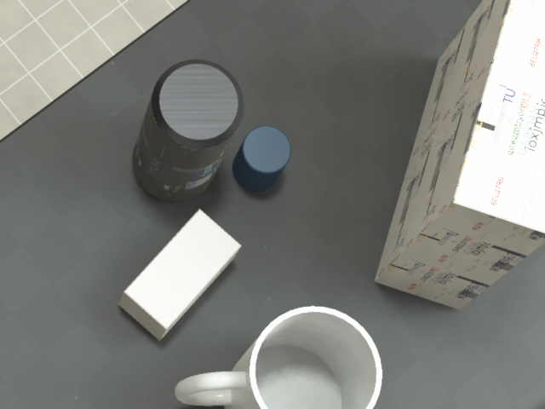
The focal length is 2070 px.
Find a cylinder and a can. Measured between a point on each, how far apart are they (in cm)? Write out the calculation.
Cylinder: at (261, 158), depth ~ 126.4 cm
Can: at (186, 129), depth ~ 117.2 cm
Gap across the image ~ 4.4 cm
Depth gap = 126.4 - 117.2 = 9.2 cm
Straight-line distance = sqrt(gap across the image**2 + depth gap**2) = sqrt(4.4**2 + 9.2**2) = 10.2 cm
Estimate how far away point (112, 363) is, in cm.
126.9
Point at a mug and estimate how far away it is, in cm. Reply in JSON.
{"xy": [296, 367], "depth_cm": 128.2}
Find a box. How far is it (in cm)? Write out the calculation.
Pixel: (179, 274)
Edges: (137, 320), (221, 228)
Size in pixels = sqrt((221 - 137)**2 + (320 - 228)**2) = 125 px
Physical size ~ 7.6 cm
Distance = focal length * physical size / size in pixels = 2070 * 7.6 / 125 = 125.9 cm
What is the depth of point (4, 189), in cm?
128.4
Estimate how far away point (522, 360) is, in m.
1.31
